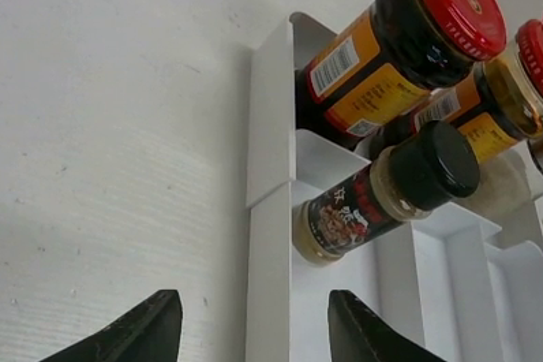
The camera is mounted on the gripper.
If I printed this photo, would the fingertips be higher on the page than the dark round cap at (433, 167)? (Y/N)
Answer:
N
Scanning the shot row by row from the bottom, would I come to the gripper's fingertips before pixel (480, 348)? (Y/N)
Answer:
N
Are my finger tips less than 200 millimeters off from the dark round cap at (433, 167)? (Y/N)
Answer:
Y
